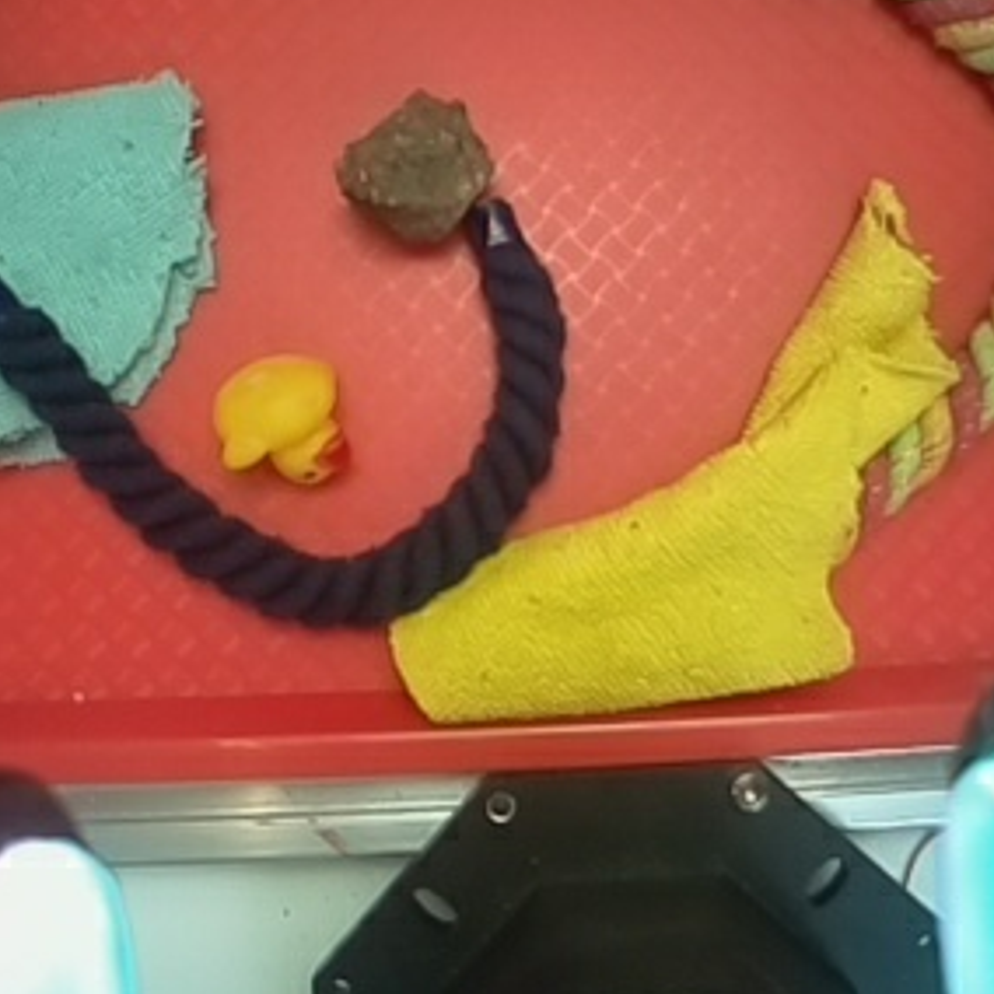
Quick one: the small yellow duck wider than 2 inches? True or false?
False.
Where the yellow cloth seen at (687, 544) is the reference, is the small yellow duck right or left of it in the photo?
Left.
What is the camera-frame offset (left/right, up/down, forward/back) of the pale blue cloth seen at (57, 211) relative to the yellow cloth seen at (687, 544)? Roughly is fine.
Left 6 inches, up 3 inches, forward 1 inch.
